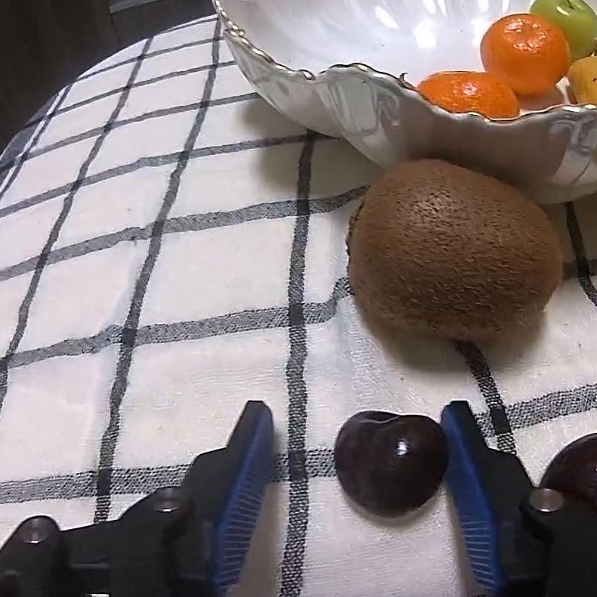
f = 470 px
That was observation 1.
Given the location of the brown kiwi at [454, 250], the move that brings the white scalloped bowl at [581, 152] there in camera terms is 4 centimeters to the left, 3 centimeters down and 0 centimeters back.
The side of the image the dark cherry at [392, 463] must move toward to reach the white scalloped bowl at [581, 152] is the right.
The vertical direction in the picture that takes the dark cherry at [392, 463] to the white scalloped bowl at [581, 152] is up.
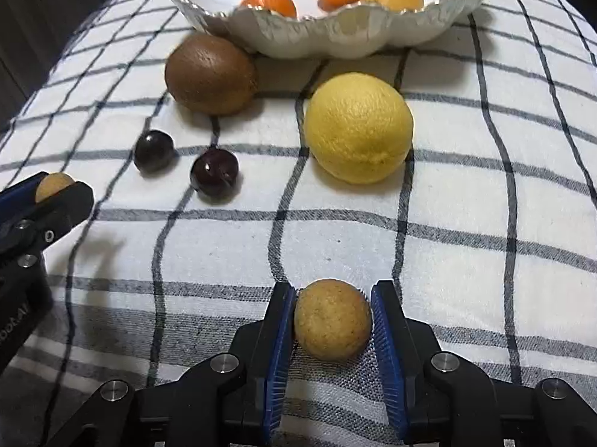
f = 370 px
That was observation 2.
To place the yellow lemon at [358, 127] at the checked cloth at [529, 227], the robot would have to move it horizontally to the right in the image.
